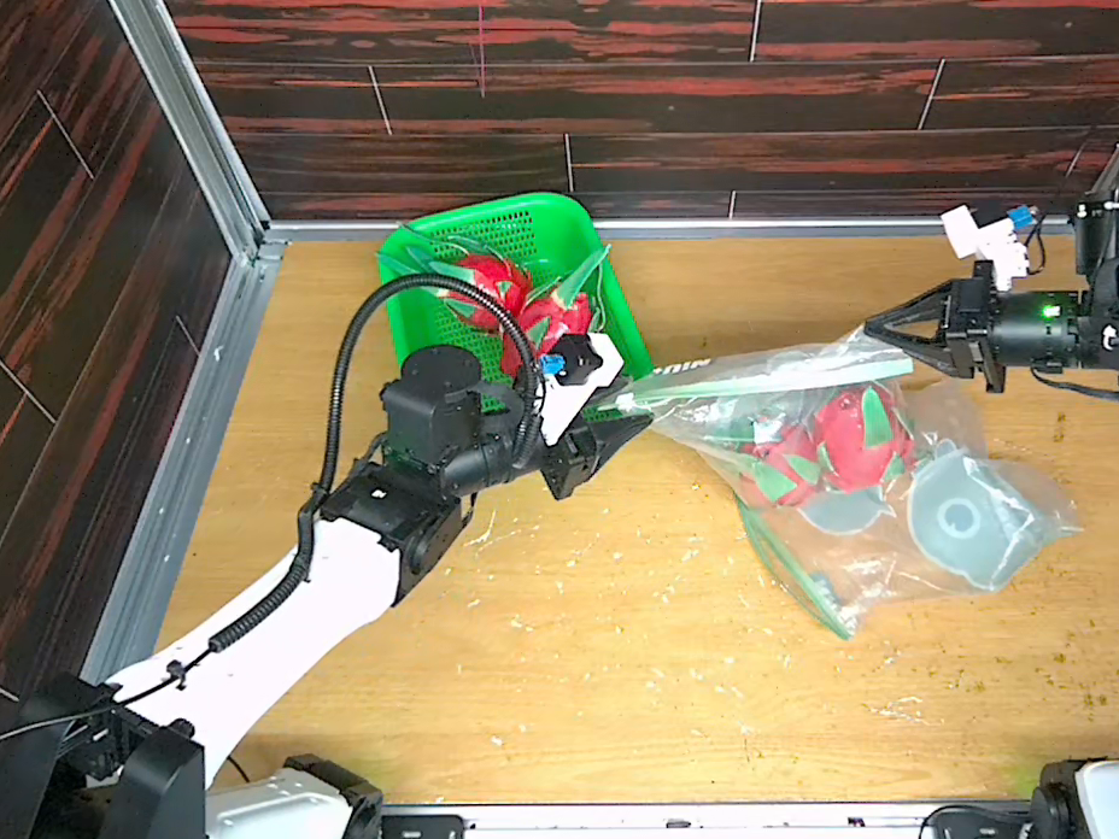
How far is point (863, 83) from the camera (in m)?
1.072
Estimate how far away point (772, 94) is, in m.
1.077
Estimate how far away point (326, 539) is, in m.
0.582
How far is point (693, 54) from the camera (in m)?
1.043
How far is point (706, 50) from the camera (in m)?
1.023
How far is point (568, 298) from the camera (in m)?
0.991
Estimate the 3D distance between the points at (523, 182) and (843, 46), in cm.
44.9
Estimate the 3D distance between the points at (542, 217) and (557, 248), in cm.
5.2
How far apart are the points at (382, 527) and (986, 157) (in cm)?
94.8
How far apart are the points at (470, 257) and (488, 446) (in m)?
0.444
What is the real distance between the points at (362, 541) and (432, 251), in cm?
60.4
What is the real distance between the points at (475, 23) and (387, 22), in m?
0.103
